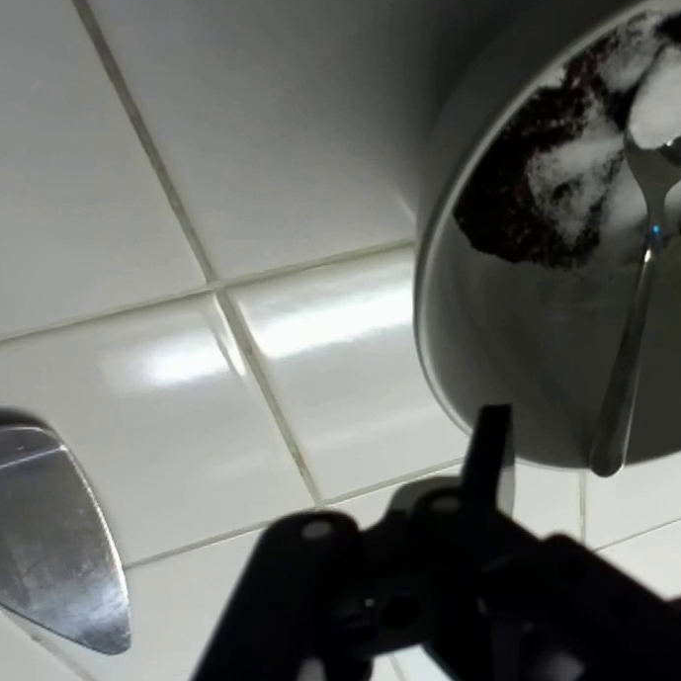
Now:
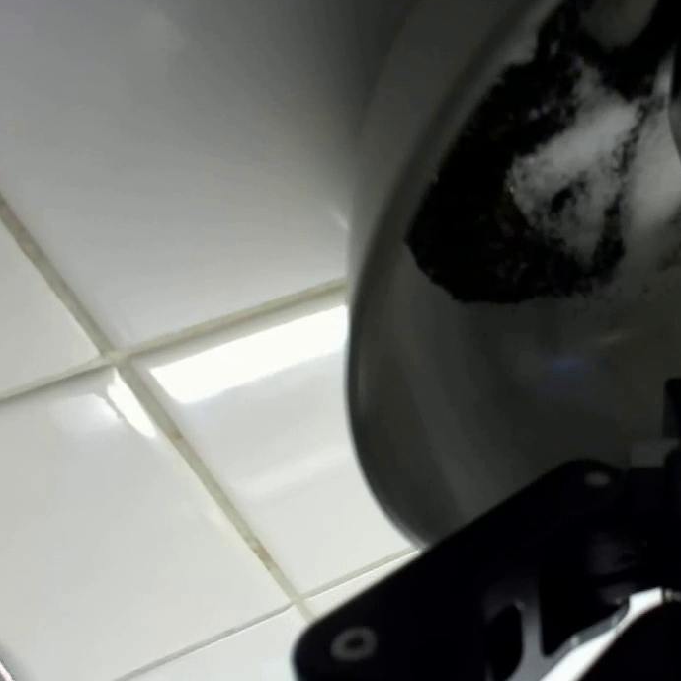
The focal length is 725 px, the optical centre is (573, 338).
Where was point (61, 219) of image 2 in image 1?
[198, 185]
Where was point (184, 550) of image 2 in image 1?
[241, 446]
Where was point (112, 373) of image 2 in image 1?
[212, 297]
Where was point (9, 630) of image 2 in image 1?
[108, 491]
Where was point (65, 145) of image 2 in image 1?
[209, 136]
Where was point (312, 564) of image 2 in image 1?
[335, 476]
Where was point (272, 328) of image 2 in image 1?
[326, 277]
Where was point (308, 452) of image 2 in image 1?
[342, 379]
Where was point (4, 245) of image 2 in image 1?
[159, 199]
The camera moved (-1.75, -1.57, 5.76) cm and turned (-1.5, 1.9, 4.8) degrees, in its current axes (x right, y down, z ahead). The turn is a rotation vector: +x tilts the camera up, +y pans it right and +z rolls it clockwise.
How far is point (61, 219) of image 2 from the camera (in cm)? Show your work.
Same point in image 1: (198, 185)
Lens distortion: small
With the camera's turn undone = (198, 185) rotated by (1.5, -1.9, -4.8) degrees = (152, 196)
Disparity in x = 152 - 61 = 91 px
Pixels from centre = 152 - 573 = -421 px
Depth = (focal length * move right - pixels from centre * move ahead) / disparity = (725 * (-1.75) - (-421) * 5.76) / 91 = (-1268.75 - (-2424.96)) / 91 = 1156.21 / 91 = 12.7 cm
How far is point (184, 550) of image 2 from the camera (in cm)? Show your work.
Same point in image 1: (241, 446)
Lens distortion: small
With the camera's turn undone = (241, 446) rotated by (1.5, -1.9, -4.8) degrees = (223, 457)
Disparity in y = 457 - 550 = -93 px
Pixels from centre = 457 - 338 = 119 px
Depth = (focal length * move down - pixels from centre * move ahead) / disparity = (725 * (-1.57) - 119 * 5.76) / (-93) = (-1138.25 - 685.44) / (-93) = -1823.69 / (-93) = 19.6 cm
